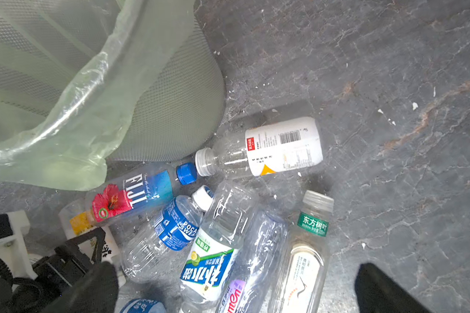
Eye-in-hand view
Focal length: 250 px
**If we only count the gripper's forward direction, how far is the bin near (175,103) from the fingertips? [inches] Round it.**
7

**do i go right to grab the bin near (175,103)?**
Nope.

